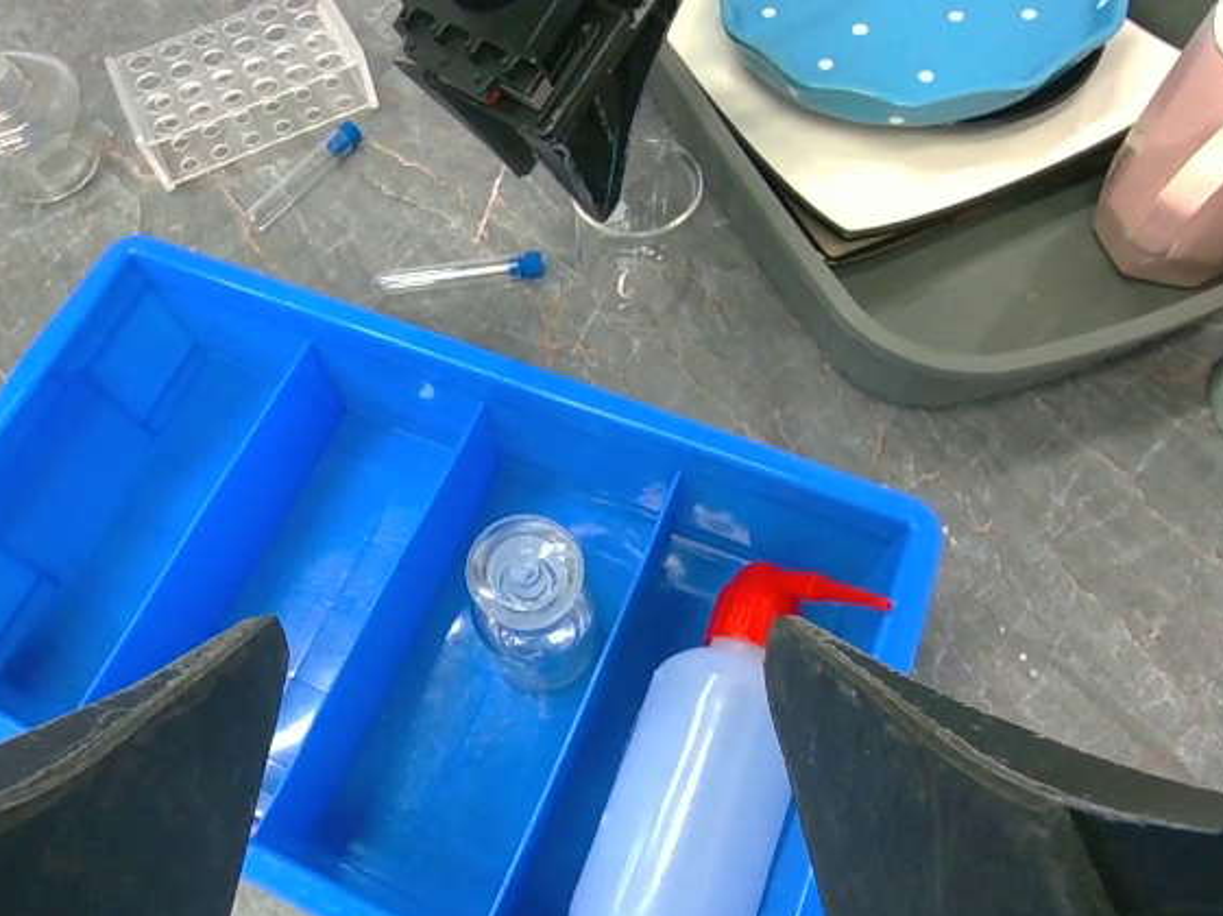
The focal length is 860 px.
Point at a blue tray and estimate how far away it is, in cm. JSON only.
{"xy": [42, 579], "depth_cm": 37.3}
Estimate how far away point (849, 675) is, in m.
0.113
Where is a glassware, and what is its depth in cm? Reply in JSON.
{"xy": [526, 572], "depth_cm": 27.6}
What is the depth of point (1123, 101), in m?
0.409
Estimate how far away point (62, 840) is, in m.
0.080
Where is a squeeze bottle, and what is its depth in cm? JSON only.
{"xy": [672, 882], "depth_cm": 27.1}
